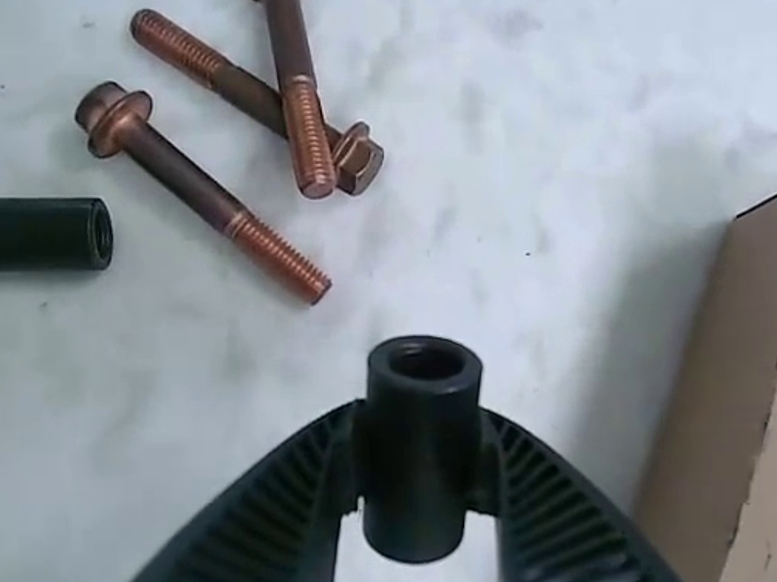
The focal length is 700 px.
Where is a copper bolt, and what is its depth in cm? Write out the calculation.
Position in the image: (115, 113)
Endpoints: (89, 93), (269, 273)
Size in the image = √((269 − 89)² + (273 − 93)²) = 255 px
True size ≈ 6.3 cm
Distance from the camera = focal length × true size ÷ size in the image = 700 × 6.3 ÷ 255 = 17.3 cm
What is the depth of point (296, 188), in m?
0.198
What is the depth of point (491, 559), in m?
0.190
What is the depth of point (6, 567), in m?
0.172
